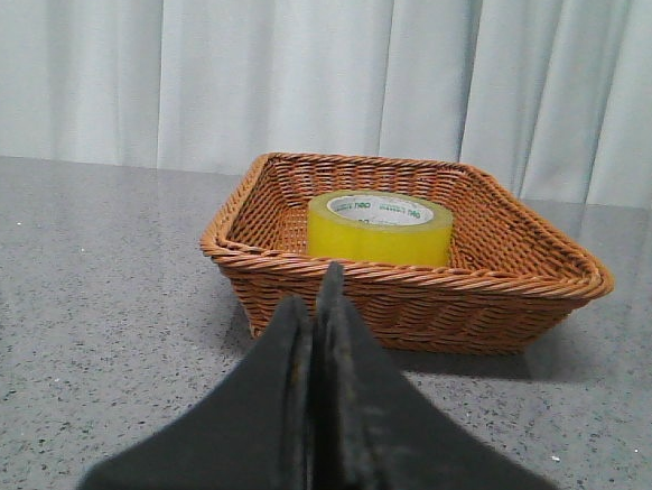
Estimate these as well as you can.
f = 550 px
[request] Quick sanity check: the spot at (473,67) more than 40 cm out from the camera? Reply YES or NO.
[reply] YES.
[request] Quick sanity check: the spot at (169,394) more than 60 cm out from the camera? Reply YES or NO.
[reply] NO.
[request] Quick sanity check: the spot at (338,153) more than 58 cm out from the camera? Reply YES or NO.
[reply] YES.
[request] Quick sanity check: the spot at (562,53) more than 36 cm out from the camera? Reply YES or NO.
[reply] YES.
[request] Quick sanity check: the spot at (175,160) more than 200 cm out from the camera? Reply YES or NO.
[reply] NO.
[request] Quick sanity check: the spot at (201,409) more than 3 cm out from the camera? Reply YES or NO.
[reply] YES.
